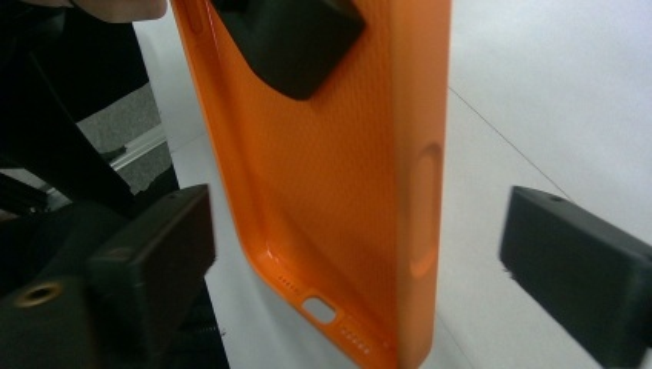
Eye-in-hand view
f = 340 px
What's the depth of point (162,328) in this frame?
Options: 0.07 m | 0.02 m | 0.04 m | 0.01 m
Answer: 0.07 m
what depth is point (575,66) at
Options: 1.08 m | 0.36 m | 0.63 m | 0.21 m
Answer: 0.21 m
Now determine: point (525,33) or point (259,342), which is farther from the camera?
Options: point (525,33) | point (259,342)
Answer: point (525,33)
Quick one: depth of point (634,83)?
Options: 0.20 m | 0.05 m | 0.10 m
Answer: 0.20 m
